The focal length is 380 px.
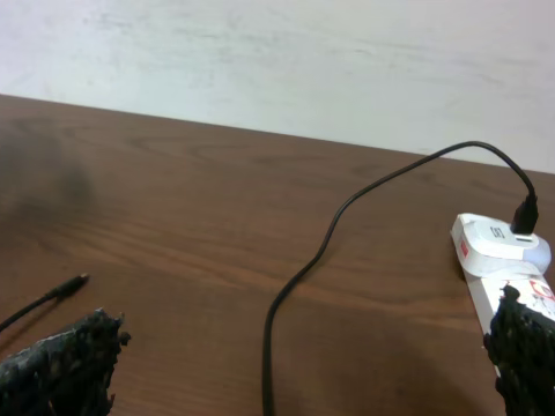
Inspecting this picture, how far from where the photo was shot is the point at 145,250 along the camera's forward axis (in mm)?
365

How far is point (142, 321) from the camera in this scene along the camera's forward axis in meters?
0.294

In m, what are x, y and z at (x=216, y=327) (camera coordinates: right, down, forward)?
(-0.047, 0.092, 0.292)

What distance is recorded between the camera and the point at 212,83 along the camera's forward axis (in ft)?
1.959

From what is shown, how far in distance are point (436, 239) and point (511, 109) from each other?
0.911 ft

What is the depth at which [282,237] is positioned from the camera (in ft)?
1.278

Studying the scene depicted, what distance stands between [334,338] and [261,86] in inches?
16.51

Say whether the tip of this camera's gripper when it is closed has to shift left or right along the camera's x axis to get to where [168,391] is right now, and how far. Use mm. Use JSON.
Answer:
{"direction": "left", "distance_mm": 75}

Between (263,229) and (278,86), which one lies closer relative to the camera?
(263,229)

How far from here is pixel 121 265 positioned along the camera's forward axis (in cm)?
34.6

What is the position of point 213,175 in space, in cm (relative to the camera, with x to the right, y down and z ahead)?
(-8.3, -4.3, 49.4)

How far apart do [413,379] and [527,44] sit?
0.469m

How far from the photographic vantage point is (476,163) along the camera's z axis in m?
0.566

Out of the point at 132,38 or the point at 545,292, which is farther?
the point at 132,38

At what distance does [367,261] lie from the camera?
0.363 m

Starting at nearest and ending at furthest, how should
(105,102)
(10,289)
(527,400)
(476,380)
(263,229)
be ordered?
1. (527,400)
2. (476,380)
3. (10,289)
4. (263,229)
5. (105,102)

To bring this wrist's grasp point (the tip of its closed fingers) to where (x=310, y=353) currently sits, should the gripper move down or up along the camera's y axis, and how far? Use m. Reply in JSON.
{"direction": "down", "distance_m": 0.073}

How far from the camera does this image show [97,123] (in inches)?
24.44

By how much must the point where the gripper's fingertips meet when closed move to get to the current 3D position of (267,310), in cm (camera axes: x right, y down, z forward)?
(-1.2, 4.9, 21.4)

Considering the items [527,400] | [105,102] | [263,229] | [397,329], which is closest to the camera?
[527,400]

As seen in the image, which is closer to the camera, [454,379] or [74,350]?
[74,350]

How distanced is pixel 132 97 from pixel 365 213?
1.460 feet

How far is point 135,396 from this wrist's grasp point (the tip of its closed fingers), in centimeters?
19.7

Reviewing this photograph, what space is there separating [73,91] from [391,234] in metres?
0.584

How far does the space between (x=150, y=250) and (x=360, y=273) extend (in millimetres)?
201

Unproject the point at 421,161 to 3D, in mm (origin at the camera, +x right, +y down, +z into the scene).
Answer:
(218, -71, 557)

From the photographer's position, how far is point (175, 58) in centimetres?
58.8
